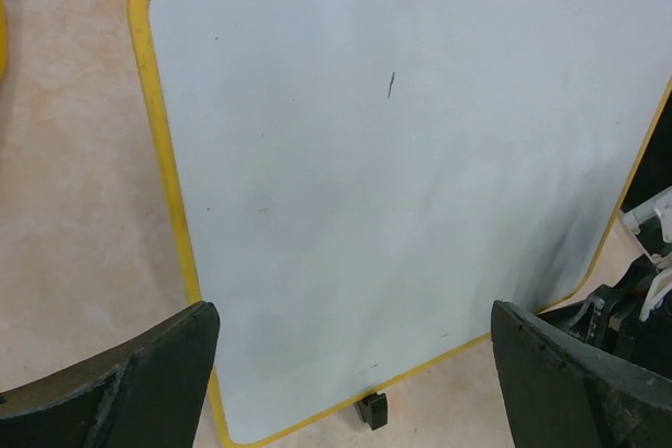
How far away is the whiteboard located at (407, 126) from the hand's fingertips?

About 11.0 centimetres.

